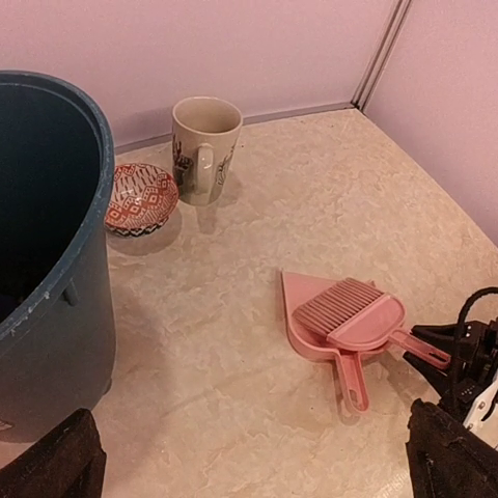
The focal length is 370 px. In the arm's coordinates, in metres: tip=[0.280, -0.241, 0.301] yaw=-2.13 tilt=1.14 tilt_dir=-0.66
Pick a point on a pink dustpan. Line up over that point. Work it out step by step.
Pink dustpan: at (301, 287)
Where the gripper would land: (193, 477)
Offset right in the picture: about 0.131 m
Offset up in the picture: about 0.243 m
Picture right, in the arm's axes = (cos(yaw), sin(yaw)) = (cos(-2.13), sin(-2.13)) = (-0.531, -0.848)
Picture up, in the arm's axes = (-sin(yaw), cos(yaw)) = (0.848, -0.531)
Move = offset right * picture right + offset up * picture up = 0.131 * (-0.531, -0.848) + 0.243 * (0.848, -0.531) = (0.137, -0.240) m
New position = tip + move = (0.280, -0.241) + (0.137, -0.240) = (0.417, -0.481) m
Distance to move = sqrt(0.137^2 + (-0.240)^2) = 0.276 m
Lined up already (within 0.02 m)? 0.276 >= 0.02, so no
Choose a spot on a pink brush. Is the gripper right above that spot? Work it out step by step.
Pink brush: at (358, 316)
Where the gripper would land: (193, 477)
Offset right in the picture: about 0.181 m
Offset up in the picture: about 0.178 m
Picture right, in the arm's axes = (cos(yaw), sin(yaw)) = (cos(-2.13), sin(-2.13)) = (-0.531, -0.848)
Picture up, in the arm's axes = (-sin(yaw), cos(yaw)) = (0.848, -0.531)
Move = offset right * picture right + offset up * picture up = 0.181 * (-0.531, -0.848) + 0.178 * (0.848, -0.531) = (0.055, -0.248) m
New position = tip + move = (0.280, -0.241) + (0.055, -0.248) = (0.335, -0.489) m
Distance to move = sqrt(0.055^2 + (-0.248)^2) = 0.254 m
Lined up (within 0.02 m)? 0.254 >= 0.02, so no
